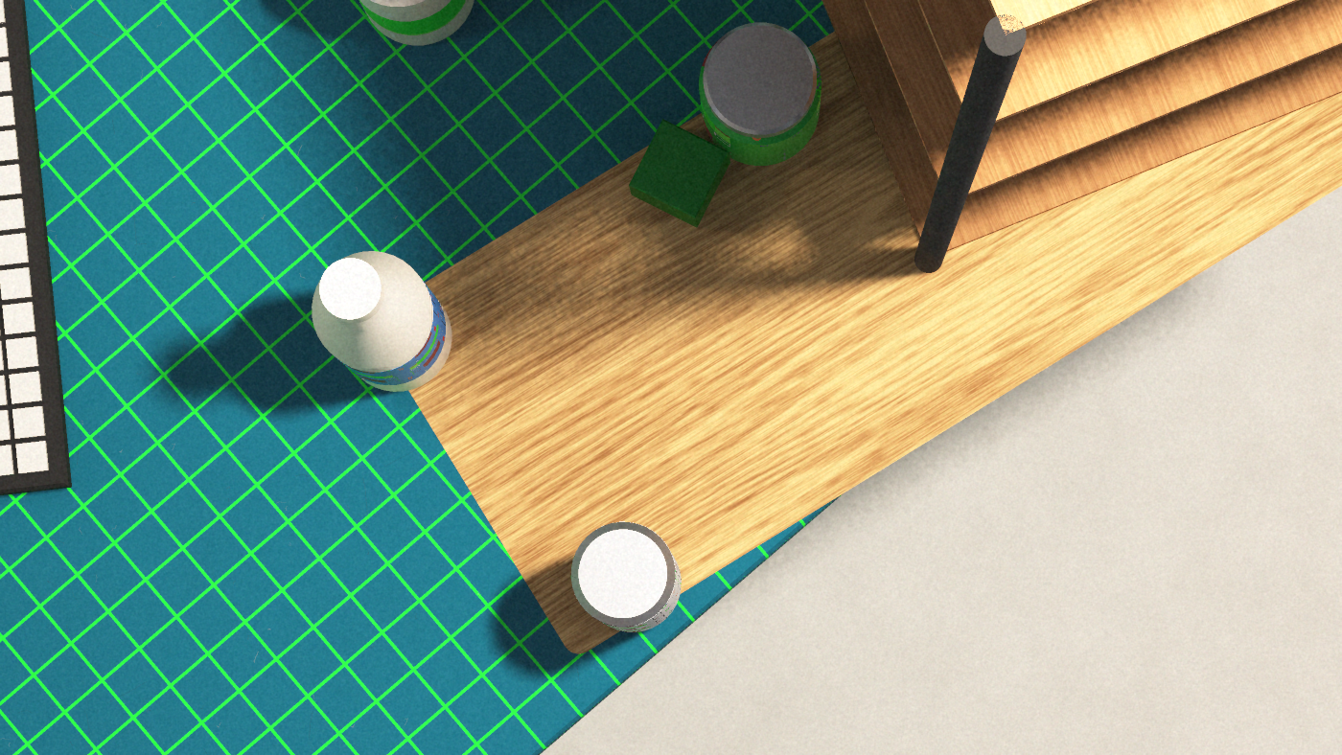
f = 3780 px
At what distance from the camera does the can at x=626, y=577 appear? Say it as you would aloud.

One hundred ninety-one centimetres

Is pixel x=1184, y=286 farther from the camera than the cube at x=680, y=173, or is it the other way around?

Pixel x=1184, y=286

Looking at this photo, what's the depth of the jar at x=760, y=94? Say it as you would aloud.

One hundred ninety-six centimetres

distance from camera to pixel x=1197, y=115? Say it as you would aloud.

Two hundred five centimetres

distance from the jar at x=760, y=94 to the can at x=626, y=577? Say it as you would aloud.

Twenty-six centimetres

